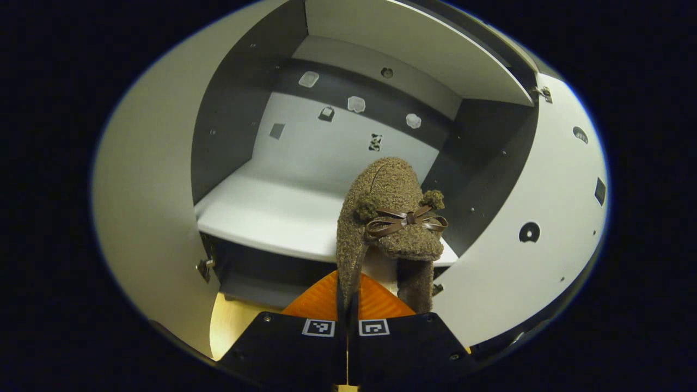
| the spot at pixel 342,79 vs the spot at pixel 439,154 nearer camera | the spot at pixel 342,79 |
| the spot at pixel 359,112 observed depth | 0.25 m |
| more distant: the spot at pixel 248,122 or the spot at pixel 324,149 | the spot at pixel 324,149 |
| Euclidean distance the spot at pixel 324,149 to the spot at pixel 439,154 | 0.24 m |
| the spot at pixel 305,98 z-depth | 0.22 m |
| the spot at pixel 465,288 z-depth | 0.21 m |
